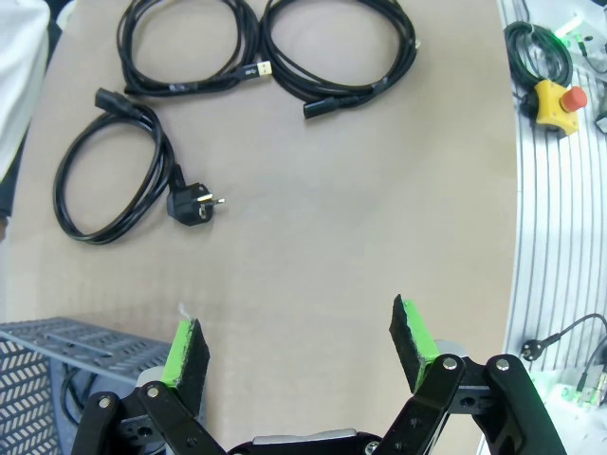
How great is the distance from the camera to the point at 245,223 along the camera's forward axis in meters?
0.322

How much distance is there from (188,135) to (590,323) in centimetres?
70.0

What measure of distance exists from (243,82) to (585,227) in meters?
0.598

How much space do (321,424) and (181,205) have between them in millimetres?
251

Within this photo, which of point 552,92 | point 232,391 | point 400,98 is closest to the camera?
point 232,391

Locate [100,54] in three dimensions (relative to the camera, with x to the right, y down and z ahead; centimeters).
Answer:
(-25.6, -22.2, 33.5)

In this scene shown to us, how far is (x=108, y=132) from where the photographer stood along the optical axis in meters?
0.328

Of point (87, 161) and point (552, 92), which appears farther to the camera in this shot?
point (552, 92)

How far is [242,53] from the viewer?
0.332 metres

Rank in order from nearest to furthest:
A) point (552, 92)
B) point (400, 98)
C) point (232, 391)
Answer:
1. point (232, 391)
2. point (400, 98)
3. point (552, 92)

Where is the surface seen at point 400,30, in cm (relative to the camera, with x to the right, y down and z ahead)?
(10.6, -22.4, 32.7)

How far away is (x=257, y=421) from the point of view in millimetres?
309

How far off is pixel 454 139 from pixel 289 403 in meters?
0.317

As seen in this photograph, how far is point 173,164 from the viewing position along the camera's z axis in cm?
31.6

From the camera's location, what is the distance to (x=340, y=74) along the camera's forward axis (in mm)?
333

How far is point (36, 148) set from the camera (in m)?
0.327

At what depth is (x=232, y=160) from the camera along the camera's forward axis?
32.6 centimetres

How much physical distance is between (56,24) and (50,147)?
7.72 inches

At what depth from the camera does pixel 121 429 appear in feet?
0.265

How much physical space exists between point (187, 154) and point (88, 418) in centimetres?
29.0

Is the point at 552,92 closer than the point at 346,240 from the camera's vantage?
No

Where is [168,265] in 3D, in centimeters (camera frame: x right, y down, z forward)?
(-13.4, 3.3, 31.9)
